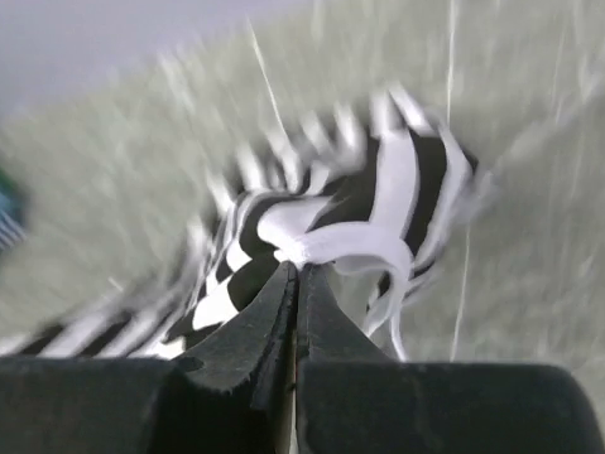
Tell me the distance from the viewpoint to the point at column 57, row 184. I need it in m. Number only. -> 0.625
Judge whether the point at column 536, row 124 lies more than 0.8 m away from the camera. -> No
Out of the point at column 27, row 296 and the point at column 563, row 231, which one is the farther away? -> point at column 27, row 296
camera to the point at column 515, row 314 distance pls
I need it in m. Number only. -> 0.407
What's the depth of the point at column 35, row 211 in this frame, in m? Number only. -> 0.632
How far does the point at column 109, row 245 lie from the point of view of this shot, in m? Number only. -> 0.578
